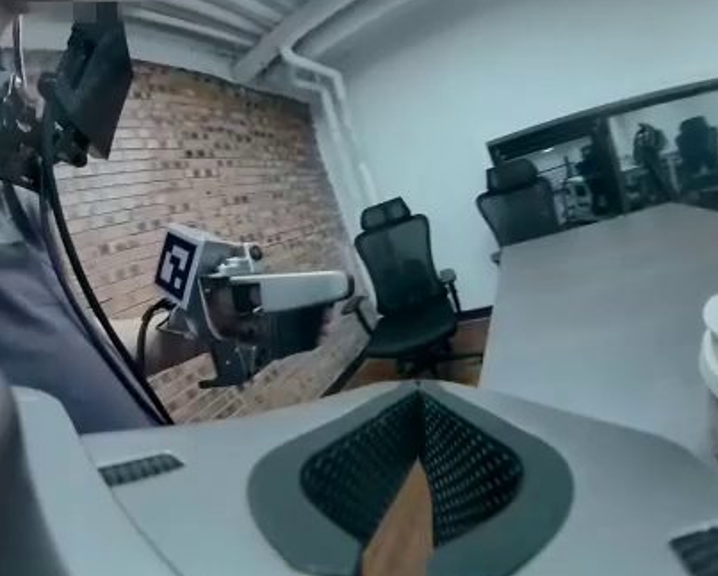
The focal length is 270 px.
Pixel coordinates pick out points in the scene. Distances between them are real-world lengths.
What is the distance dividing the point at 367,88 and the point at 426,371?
216.8 centimetres

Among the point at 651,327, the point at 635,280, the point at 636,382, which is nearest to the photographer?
the point at 636,382

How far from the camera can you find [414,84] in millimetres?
1618

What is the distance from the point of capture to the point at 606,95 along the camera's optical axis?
0.982m

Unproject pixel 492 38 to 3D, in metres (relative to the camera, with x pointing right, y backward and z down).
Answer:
(0.843, -1.209, -1.726)

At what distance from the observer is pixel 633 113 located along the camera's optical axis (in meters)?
1.023

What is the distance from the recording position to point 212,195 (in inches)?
55.93

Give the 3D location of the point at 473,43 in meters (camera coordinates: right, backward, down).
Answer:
(0.720, -1.291, -1.712)

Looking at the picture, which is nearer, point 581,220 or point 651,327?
point 651,327

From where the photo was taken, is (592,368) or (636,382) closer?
(636,382)

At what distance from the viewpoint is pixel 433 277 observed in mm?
1578

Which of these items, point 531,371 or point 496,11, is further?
point 496,11

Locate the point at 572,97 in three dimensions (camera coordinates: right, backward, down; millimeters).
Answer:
(1359, -1111, -1239)

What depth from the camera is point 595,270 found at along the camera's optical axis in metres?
0.502

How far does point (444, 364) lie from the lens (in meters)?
1.726

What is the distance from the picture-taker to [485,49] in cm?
126.6

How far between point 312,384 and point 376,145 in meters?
1.806

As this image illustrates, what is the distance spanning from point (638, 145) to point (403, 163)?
1605mm

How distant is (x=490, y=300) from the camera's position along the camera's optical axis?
1.969 m

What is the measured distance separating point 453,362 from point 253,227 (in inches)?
60.33

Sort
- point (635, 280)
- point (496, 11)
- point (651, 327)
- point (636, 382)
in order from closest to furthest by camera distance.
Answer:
1. point (636, 382)
2. point (651, 327)
3. point (635, 280)
4. point (496, 11)

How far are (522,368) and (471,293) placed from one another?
1773 mm

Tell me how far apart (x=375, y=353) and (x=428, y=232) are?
2.558 ft
